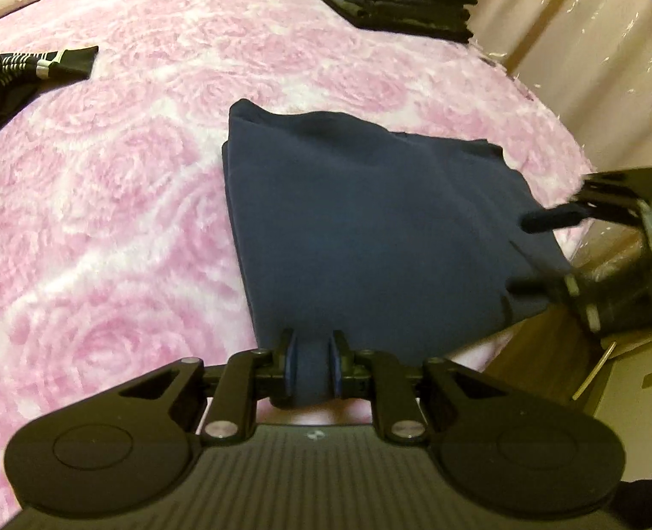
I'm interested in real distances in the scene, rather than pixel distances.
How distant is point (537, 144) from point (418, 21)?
0.352m

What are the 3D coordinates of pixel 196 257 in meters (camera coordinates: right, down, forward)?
(-0.087, -0.005, 0.202)

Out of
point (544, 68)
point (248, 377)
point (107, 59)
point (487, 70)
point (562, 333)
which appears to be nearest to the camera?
point (248, 377)

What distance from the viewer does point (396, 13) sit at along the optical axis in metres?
0.471

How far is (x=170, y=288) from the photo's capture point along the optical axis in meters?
0.187

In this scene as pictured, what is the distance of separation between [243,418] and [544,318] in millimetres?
1339

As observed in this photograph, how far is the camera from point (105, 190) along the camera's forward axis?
20.5 cm

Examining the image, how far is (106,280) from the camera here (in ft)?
0.575

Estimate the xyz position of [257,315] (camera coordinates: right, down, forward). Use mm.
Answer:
(-39, 28, 175)

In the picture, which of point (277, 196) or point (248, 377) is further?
point (277, 196)

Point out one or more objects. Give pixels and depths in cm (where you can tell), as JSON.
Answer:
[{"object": "cardboard box", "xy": [620, 373]}, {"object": "pink rose-patterned blanket", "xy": [107, 202], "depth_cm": 20.1}, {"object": "folded navy garment", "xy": [364, 227], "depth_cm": 21.5}]

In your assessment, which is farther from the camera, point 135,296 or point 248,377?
point 135,296

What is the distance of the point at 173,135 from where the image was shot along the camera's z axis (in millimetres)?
249

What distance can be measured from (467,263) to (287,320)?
154 millimetres

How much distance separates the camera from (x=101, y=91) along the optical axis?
0.820ft

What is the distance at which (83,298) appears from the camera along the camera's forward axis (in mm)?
165

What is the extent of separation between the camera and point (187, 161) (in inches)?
9.44

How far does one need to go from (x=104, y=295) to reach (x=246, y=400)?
16.0 centimetres
